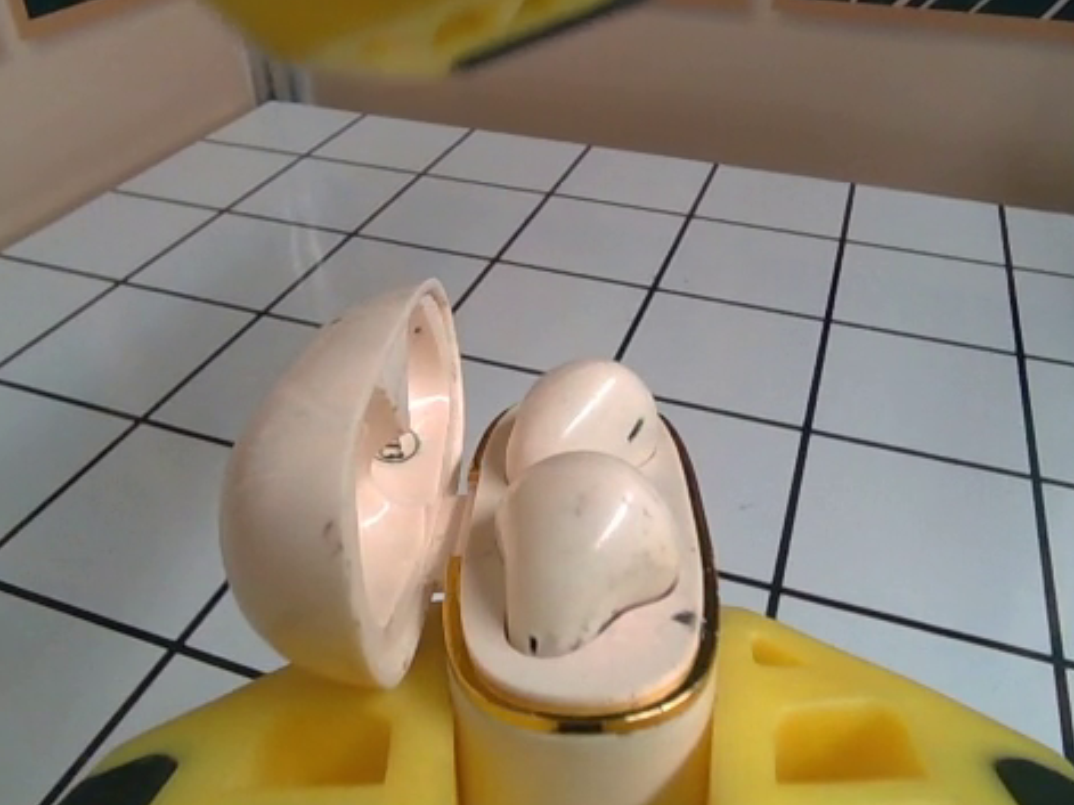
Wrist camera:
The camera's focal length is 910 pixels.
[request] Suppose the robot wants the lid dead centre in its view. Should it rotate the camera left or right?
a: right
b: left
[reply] b
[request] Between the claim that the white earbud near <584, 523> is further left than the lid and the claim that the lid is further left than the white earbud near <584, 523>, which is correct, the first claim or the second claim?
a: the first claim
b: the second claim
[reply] b
